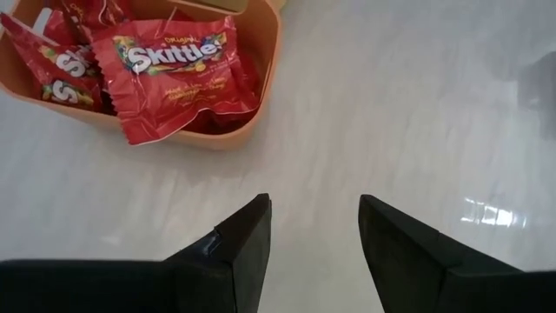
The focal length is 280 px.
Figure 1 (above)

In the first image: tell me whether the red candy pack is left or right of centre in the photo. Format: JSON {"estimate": "left"}
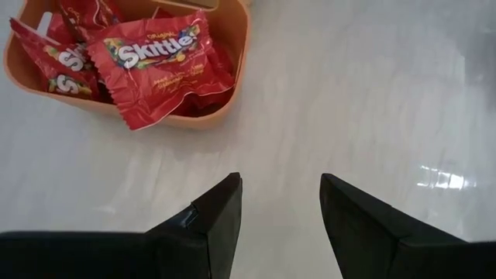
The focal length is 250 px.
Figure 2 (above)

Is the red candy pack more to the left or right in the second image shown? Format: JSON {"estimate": "left"}
